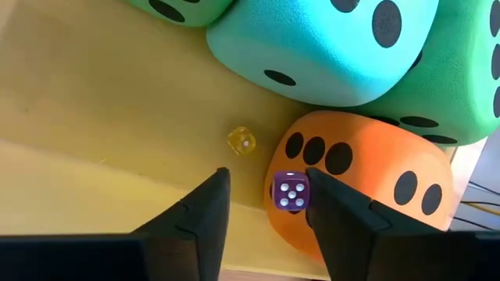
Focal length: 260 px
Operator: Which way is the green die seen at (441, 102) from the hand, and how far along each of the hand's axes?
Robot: Right 7.9 cm, up 3.1 cm, forward 2.0 cm.
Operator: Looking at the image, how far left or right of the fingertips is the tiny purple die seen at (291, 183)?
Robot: Right 0.6 cm.
